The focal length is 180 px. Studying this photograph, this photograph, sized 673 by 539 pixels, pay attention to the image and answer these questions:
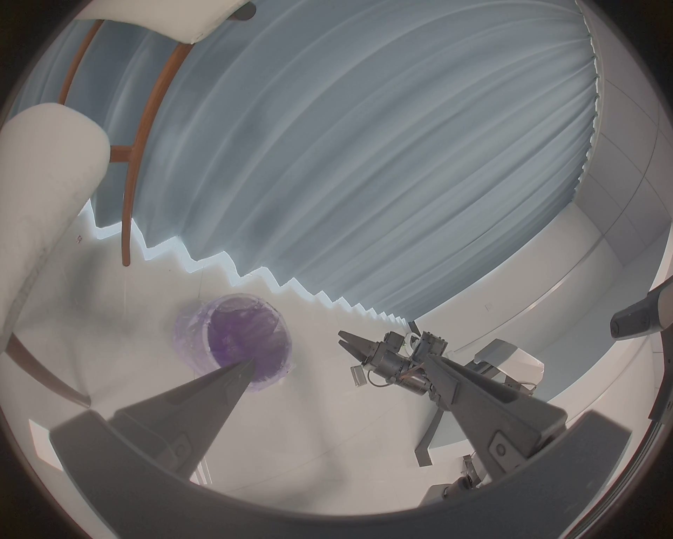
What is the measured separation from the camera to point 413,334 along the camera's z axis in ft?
6.593

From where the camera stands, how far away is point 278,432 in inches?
18.67

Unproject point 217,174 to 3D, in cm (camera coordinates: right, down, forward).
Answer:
(-34.8, -28.0, 43.3)

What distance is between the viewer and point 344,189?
0.633m

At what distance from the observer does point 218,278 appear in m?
0.681

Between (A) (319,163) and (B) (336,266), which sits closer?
(A) (319,163)

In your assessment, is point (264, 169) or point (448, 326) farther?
point (448, 326)

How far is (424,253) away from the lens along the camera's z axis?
1.019m

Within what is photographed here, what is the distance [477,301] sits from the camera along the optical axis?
1.815 m

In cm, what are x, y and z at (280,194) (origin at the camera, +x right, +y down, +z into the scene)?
(-19.0, -25.4, 57.3)

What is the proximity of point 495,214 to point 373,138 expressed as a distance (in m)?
0.992

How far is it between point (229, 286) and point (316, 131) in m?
0.661

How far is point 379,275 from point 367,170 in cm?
63.3

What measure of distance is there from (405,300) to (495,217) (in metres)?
0.975

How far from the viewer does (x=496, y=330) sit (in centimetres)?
161.8

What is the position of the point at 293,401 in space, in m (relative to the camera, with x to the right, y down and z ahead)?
(-0.168, 0.504, 0.595)

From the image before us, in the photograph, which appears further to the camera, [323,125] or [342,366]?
[342,366]

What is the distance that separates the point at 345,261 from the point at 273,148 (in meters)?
0.613

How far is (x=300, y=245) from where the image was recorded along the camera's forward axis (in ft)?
2.622

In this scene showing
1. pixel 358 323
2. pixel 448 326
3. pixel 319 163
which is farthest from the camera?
pixel 448 326

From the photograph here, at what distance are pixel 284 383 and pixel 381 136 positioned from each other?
0.895m

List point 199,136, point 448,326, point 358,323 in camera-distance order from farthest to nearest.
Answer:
1. point 448,326
2. point 358,323
3. point 199,136

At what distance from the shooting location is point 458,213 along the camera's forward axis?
0.807m
